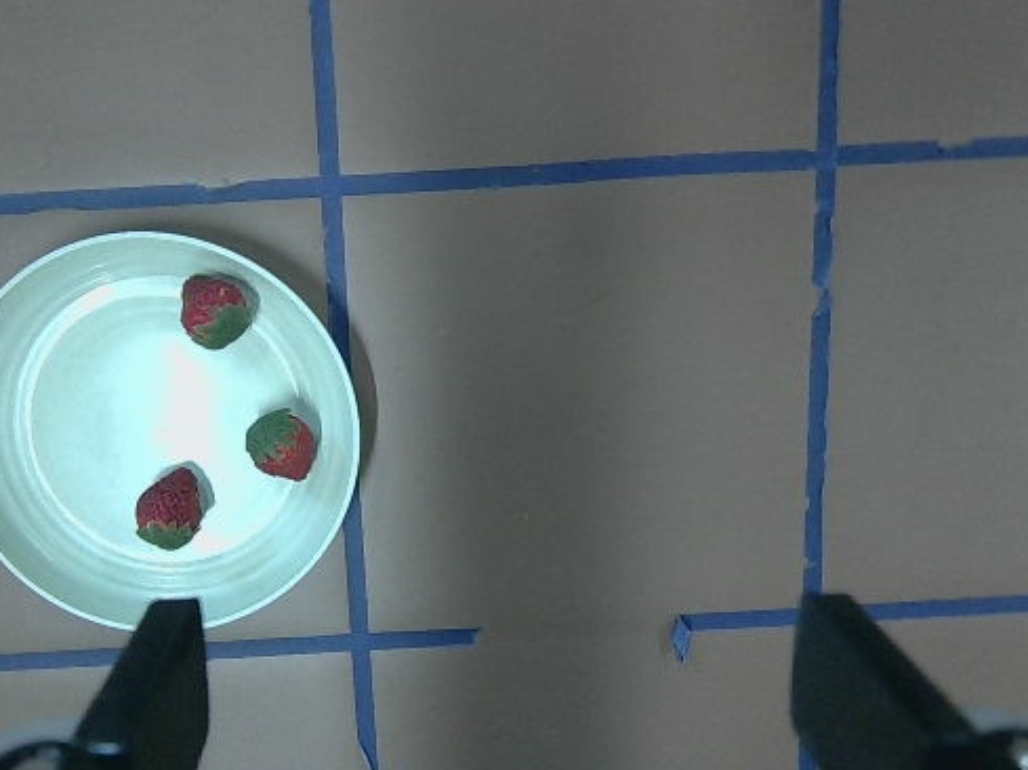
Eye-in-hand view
(1) Any idea how wide the strawberry @ (280, 442) is (cm)? A rough figure will do. Answer in a sentence.
Solution: In reality, the strawberry @ (280, 442) is 3cm wide.
(2) Can you tell how far the strawberry @ (280, 442) is from the camera (cm)? A rough figure will do. Answer in a sentence.
Solution: Measured from the camera, the strawberry @ (280, 442) is 46cm away.
